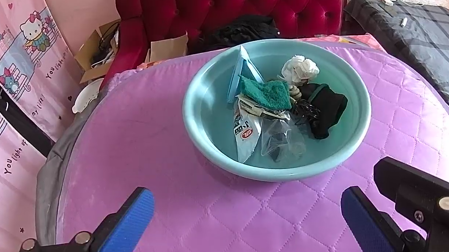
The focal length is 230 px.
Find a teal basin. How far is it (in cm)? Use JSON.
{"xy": [198, 127], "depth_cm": 29.8}
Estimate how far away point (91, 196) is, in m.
0.326
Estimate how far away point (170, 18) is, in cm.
104.8
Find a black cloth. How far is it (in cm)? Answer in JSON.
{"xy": [324, 105], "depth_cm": 32.6}
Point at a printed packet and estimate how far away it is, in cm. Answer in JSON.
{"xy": [245, 134], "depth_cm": 32.3}
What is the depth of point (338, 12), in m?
1.108
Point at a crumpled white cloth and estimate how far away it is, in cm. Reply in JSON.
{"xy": [298, 68], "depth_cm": 35.7}
